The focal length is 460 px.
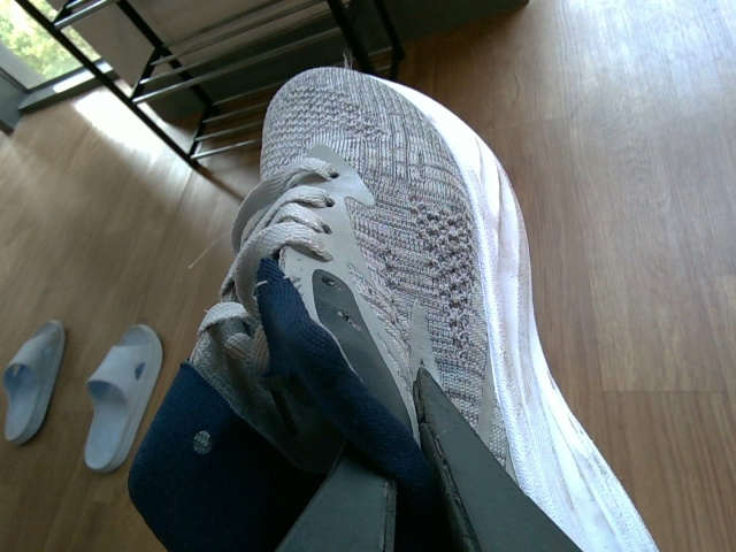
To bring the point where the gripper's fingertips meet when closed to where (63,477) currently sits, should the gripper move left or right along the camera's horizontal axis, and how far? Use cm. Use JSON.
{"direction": "left", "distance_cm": 56.7}

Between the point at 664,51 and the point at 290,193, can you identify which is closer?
the point at 290,193

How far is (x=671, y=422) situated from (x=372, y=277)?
520mm

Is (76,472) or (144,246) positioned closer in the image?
(76,472)

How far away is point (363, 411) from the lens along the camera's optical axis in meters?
0.065

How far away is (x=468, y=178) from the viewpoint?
14.6 centimetres

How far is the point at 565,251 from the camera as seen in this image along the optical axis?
0.626 meters

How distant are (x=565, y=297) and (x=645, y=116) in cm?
31.4

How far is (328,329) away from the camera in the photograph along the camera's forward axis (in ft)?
0.232

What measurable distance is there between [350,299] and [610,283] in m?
0.581

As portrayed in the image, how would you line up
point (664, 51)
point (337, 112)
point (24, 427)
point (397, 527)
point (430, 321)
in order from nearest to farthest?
1. point (397, 527)
2. point (430, 321)
3. point (337, 112)
4. point (664, 51)
5. point (24, 427)

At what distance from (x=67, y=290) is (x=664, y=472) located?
125.9cm

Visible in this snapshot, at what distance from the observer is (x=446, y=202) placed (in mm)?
139

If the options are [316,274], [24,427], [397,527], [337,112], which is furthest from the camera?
[24,427]

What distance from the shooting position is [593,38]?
0.775 m

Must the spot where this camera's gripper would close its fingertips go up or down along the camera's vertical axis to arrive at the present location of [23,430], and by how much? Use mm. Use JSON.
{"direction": "down", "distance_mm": 278}

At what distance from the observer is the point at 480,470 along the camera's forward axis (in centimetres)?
6.6

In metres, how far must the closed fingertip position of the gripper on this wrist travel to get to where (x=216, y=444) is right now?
0.044

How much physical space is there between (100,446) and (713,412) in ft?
3.014

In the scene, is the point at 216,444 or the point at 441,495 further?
the point at 216,444

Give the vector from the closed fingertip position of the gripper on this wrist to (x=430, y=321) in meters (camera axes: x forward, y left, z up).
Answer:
(0.020, -0.008, 0.012)

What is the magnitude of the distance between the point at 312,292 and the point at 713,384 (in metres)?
0.568

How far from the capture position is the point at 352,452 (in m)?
0.068

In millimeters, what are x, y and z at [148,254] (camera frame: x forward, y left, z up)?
(1053, 507, 62)

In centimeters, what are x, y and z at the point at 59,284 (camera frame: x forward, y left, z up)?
(115.9, 78.9, -0.8)

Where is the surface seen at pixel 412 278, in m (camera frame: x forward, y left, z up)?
(0.124, -0.012, 0.001)

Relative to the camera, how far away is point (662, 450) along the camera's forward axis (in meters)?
0.481
